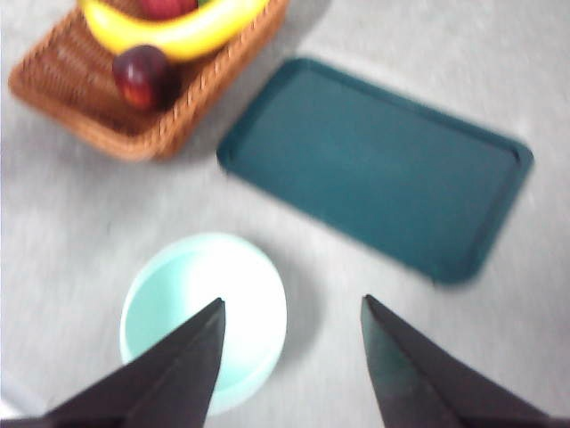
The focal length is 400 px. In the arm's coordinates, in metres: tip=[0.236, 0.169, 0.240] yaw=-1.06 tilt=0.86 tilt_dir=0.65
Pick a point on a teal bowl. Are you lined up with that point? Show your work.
Teal bowl: pixel (237, 308)
Spot straight below the gripper: (333, 377)
Offset right in the image ≈ -0.080 m
Offset up in the image ≈ 0.054 m
Image right, in the arm's axes = (cos(yaw), sin(yaw)) = (cos(-1.06), sin(-1.06)) = (0.489, -0.872)
Image up, in the arm's axes = (-sin(yaw), cos(yaw)) = (0.872, 0.489)
Move = offset right × image right + offset up × image up = -0.080 × (0.489, -0.872) + 0.054 × (0.872, 0.489) = (0.008, 0.096) m
New position = tip + move = (0.236, 0.169) + (0.008, 0.096) = (0.244, 0.265) m
Distance to move = √(0.008² + 0.096²) = 0.096 m
Lined up (within 0.02 m)? 0.096 ≥ 0.02, so no
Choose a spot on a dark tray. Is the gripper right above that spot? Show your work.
Dark tray: pixel (374, 165)
Spot straight below the gripper: (333, 377)
Offset right in the image ≈ 0.046 m
Offset up in the image ≈ 0.185 m
Image right, in the arm's axes = (cos(yaw), sin(yaw)) = (cos(-1.06), sin(-1.06)) = (0.489, -0.872)
Image up, in the arm's axes = (-sin(yaw), cos(yaw)) = (0.872, 0.489)
Move = offset right × image right + offset up × image up = 0.046 × (0.489, -0.872) + 0.185 × (0.872, 0.489) = (0.184, 0.050) m
New position = tip + move = (0.236, 0.169) + (0.184, 0.050) = (0.420, 0.219) m
Distance to move = √(0.184² + 0.050²) = 0.191 m
Lined up (within 0.02 m)? 0.191 ≥ 0.02, so no
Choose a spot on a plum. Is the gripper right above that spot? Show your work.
Plum: pixel (143, 77)
Spot straight below the gripper: (333, 377)
Offset right in the image ≈ -0.161 m
Offset up in the image ≈ 0.252 m
Image right, in the arm's axes = (cos(yaw), sin(yaw)) = (cos(-1.06), sin(-1.06)) = (0.489, -0.872)
Image up, in the arm's axes = (-sin(yaw), cos(yaw)) = (0.872, 0.489)
Move = offset right × image right + offset up × image up = -0.161 × (0.489, -0.872) + 0.252 × (0.872, 0.489) = (0.141, 0.264) m
New position = tip + move = (0.236, 0.169) + (0.141, 0.264) = (0.377, 0.433) m
Distance to move = √(0.141² + 0.264²) = 0.299 m
Lined up (within 0.02 m)? 0.299 ≥ 0.02, so no
